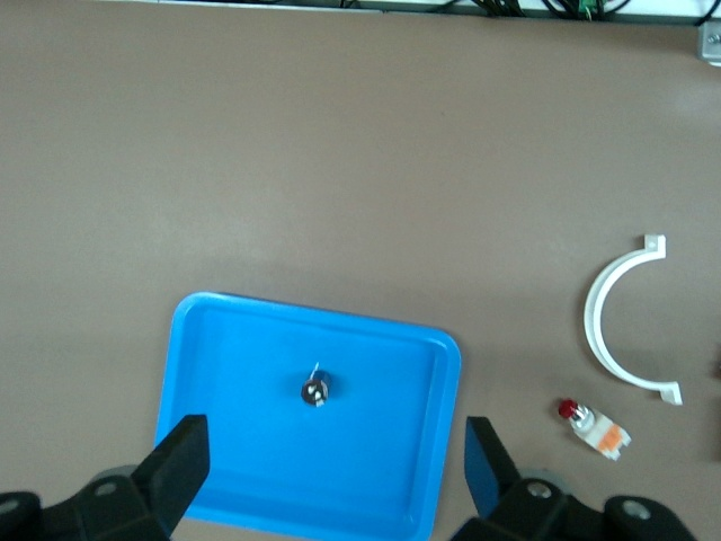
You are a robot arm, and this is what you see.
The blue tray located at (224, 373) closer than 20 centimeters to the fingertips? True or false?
false
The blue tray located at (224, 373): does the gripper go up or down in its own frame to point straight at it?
down
